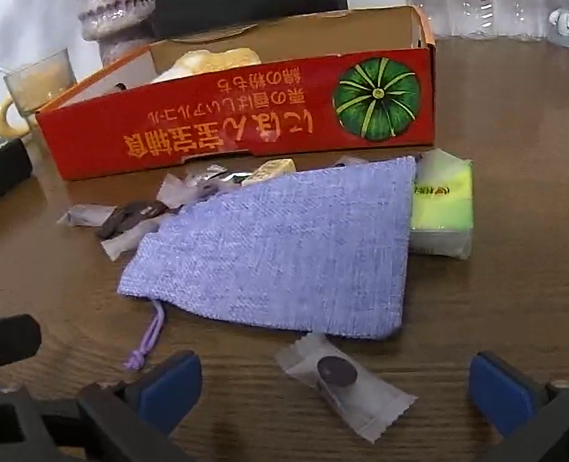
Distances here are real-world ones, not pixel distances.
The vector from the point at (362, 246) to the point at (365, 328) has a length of 41 millimeters.
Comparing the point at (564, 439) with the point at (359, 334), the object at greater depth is the point at (359, 334).
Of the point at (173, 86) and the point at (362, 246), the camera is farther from the point at (173, 86).
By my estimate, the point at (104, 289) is 244 millimeters from the camera.
